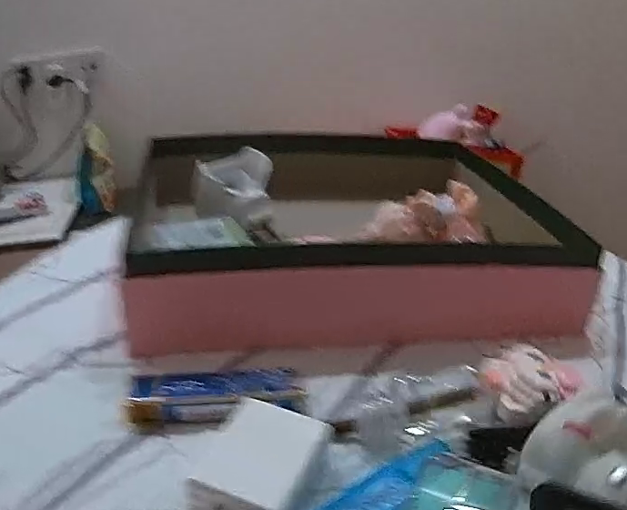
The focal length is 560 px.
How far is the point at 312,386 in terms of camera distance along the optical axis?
0.259 metres

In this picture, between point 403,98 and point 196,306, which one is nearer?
point 196,306

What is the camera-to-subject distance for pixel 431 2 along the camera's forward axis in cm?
138.0

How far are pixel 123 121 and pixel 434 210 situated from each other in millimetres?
1192

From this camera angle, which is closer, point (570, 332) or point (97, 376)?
point (97, 376)

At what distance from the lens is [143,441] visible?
215 mm

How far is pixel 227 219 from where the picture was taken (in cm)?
35.3

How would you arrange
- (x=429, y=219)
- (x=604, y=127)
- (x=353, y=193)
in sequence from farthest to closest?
(x=604, y=127) → (x=353, y=193) → (x=429, y=219)

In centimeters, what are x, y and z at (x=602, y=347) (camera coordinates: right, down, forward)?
(18.0, 4.7, 31.1)

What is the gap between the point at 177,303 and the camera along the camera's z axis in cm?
26.7

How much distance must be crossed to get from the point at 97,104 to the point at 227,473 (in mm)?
1336

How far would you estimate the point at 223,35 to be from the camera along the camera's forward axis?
4.341 feet

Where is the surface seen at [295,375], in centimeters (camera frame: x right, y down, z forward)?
(-0.8, 5.4, 24.7)

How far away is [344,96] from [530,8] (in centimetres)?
62.6

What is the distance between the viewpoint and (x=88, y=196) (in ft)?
4.046

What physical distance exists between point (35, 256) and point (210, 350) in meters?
0.942

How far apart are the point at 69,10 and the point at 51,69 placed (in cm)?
16.1

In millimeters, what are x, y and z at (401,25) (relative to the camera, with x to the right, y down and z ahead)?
(246, -613, 1392)

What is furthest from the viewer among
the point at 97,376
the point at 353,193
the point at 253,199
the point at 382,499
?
the point at 353,193

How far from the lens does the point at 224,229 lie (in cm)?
33.6

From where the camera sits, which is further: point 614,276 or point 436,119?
point 436,119

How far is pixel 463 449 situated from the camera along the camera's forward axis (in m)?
0.216

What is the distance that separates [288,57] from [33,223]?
0.740m
